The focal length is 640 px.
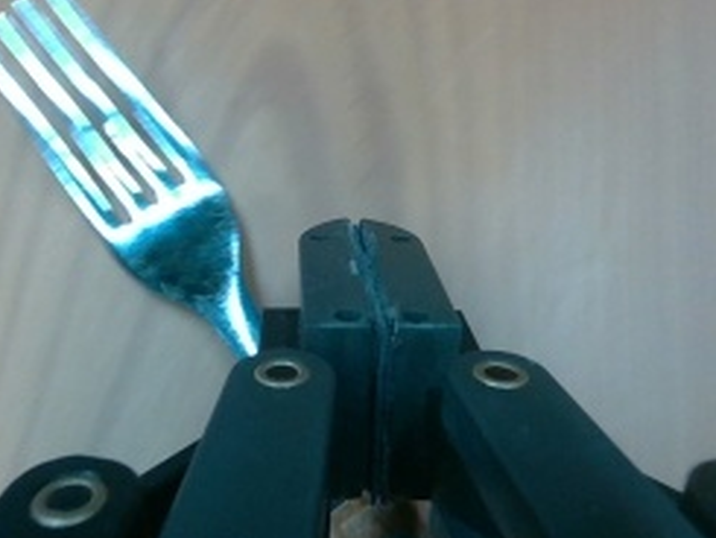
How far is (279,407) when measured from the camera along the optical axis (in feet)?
0.23

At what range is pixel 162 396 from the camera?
11.1 centimetres

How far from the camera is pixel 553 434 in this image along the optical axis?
0.07 metres

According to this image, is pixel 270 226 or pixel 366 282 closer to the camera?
pixel 366 282

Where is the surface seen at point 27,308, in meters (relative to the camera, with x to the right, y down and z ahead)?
(-0.064, 0.008, 0.118)

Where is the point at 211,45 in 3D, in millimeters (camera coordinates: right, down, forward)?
(-31, -47, 134)

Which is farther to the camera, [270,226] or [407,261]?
[270,226]

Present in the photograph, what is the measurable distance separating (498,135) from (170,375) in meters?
0.07

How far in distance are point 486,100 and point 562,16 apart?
0.02 m

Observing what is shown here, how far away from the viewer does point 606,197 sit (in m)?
0.12

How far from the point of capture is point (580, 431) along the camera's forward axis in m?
0.07

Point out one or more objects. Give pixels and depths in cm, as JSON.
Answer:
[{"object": "fork", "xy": [118, 191], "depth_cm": 12.4}]

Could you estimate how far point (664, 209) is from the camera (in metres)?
0.12

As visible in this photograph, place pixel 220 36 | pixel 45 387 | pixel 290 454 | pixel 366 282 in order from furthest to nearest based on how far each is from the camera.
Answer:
pixel 220 36, pixel 45 387, pixel 366 282, pixel 290 454

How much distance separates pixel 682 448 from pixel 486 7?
3.53 inches

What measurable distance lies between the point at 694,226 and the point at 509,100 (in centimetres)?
4.0

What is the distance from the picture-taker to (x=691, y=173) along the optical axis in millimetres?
117

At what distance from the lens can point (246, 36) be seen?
0.440 ft
